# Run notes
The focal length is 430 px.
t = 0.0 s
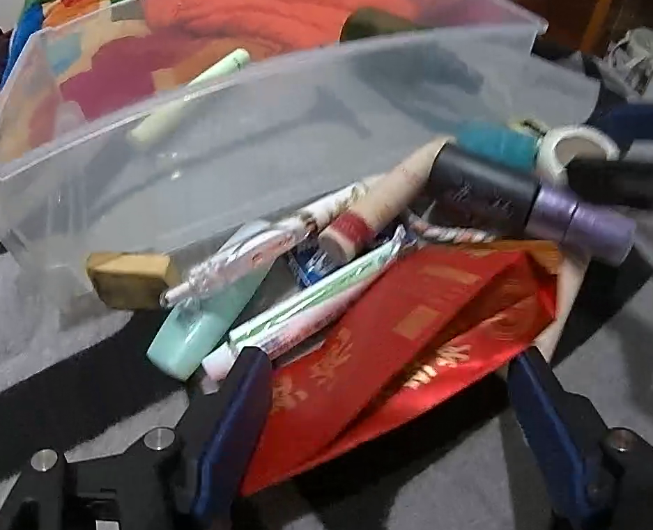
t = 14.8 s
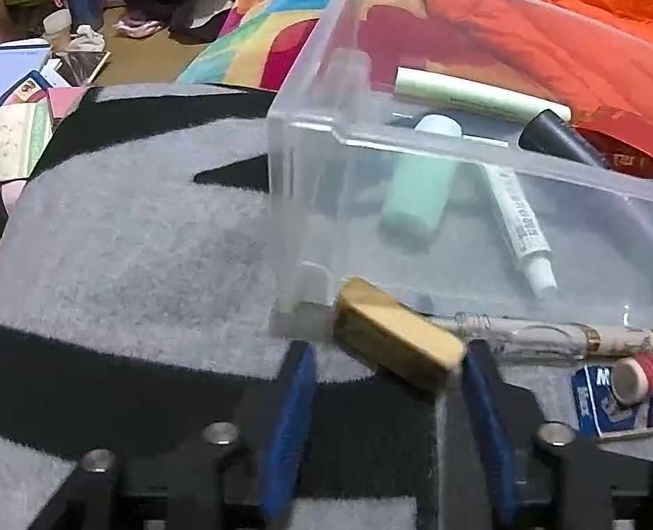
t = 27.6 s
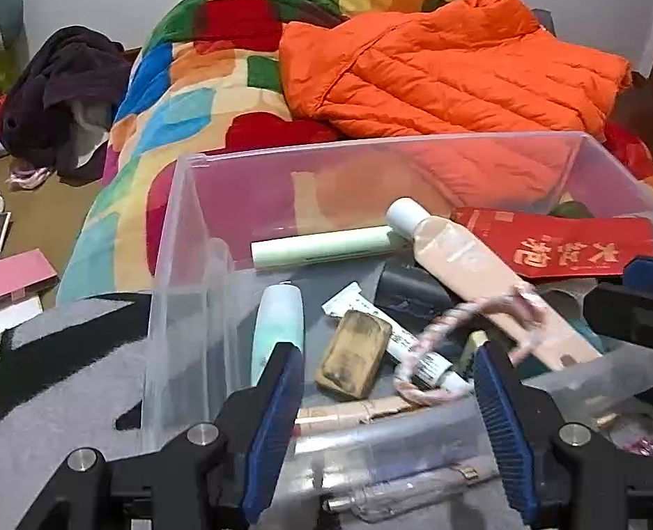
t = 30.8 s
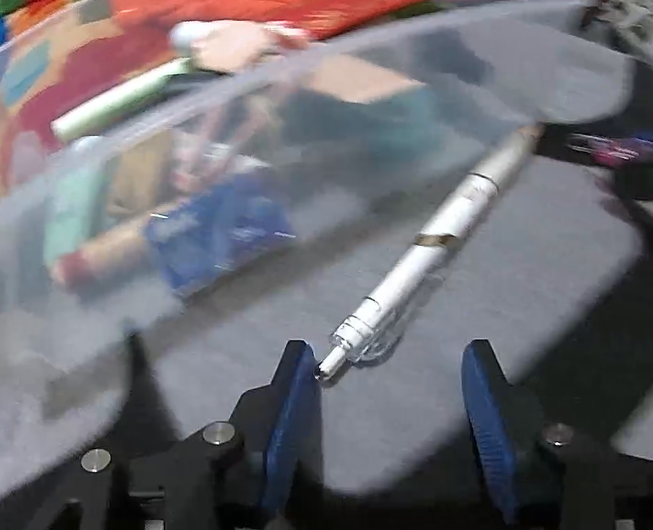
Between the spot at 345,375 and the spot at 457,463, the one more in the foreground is the spot at 457,463.
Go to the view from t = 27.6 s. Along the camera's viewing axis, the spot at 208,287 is 9 in out.
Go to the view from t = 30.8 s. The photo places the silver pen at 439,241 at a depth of 6 in.
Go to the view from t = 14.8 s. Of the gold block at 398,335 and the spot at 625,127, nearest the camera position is the gold block at 398,335.
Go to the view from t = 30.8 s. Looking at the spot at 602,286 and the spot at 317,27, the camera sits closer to the spot at 602,286.
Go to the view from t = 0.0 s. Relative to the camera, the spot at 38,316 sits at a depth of 6 in.
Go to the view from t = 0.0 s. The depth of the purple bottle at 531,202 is 6 in.
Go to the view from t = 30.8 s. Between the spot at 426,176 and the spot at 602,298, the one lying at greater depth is the spot at 426,176.
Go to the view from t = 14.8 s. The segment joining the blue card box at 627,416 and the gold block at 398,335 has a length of 3 in.
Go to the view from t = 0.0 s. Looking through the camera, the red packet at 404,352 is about 4 in away.
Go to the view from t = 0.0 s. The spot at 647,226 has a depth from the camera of 7 in.
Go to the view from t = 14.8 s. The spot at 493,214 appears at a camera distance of 4 in.
